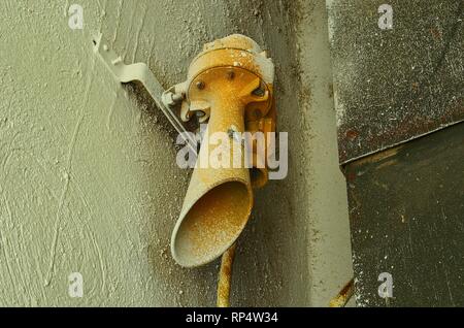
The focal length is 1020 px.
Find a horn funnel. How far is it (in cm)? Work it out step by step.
Position in the image: (223, 146)
Endpoints: (202, 264), (239, 35)
Size in the image = √((239 − 202)² + (264 − 35)²) = 232 px
Real size ≈ 26.6 cm
Distance = focal length × real size ÷ size in the image = 1020 × 26.6 ÷ 232 = 116.9 cm
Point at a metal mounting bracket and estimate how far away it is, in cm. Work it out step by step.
Position in the image: (138, 76)
Endpoints: (93, 36), (196, 141)
Size in the image = √((196 − 93)² + (141 − 36)²) = 147 px
Real size ≈ 17.2 cm
Distance = focal length × real size ÷ size in the image = 1020 × 17.2 ÷ 147 = 119.3 cm
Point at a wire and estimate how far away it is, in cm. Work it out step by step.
Position in the image: (225, 277)
Endpoints: (221, 306), (234, 243)
Size in the image = √((234 − 221)² + (306 − 243)²) = 64 px
Real size ≈ 7.7 cm
Distance = focal length × real size ÷ size in the image = 1020 × 7.7 ÷ 64 = 122.7 cm
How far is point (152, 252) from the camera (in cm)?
117.3
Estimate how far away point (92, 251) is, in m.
1.092
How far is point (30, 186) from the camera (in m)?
1.047
